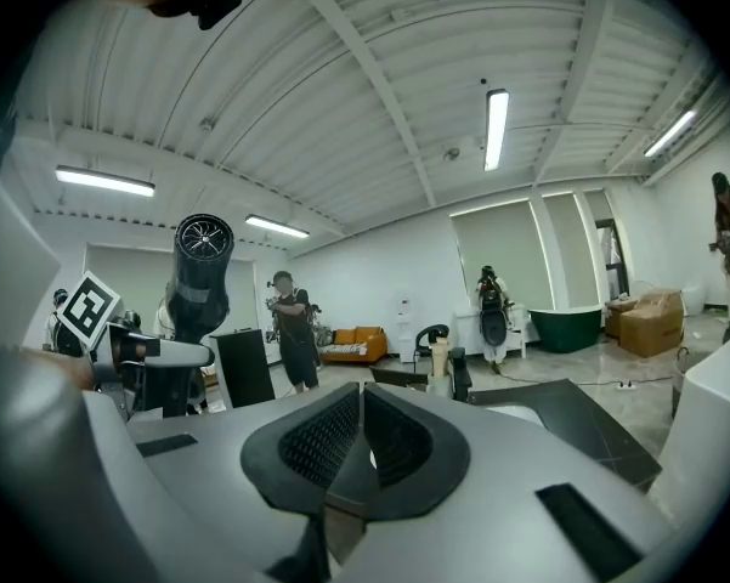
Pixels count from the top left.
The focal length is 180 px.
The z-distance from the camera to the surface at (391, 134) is 1.54 m.
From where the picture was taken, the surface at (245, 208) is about 2.39 m away.
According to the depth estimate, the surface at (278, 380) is 2.77 m from the camera.
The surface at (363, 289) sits 3.61 m from the camera.
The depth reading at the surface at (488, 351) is 2.15 m.
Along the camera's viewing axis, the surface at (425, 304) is 3.11 m out.
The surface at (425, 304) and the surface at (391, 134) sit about 2.54 m from each other.
